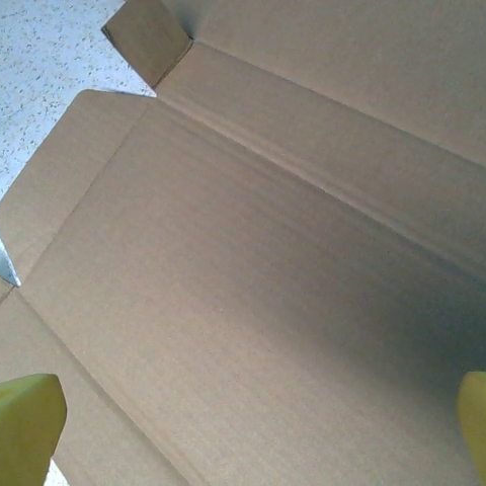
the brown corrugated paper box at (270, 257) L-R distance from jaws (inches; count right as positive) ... 0.3
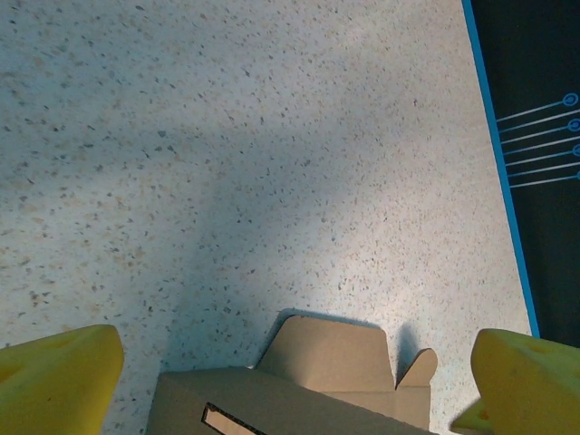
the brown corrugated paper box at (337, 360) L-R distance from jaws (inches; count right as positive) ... 1.2
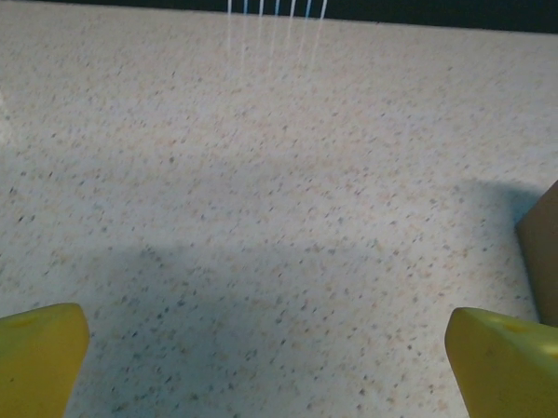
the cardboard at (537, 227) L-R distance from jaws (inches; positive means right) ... 6.7
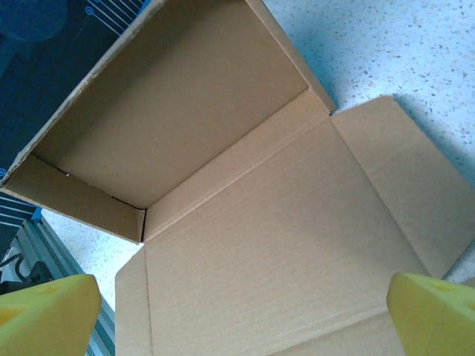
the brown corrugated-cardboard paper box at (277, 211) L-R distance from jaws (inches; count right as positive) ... 1.3
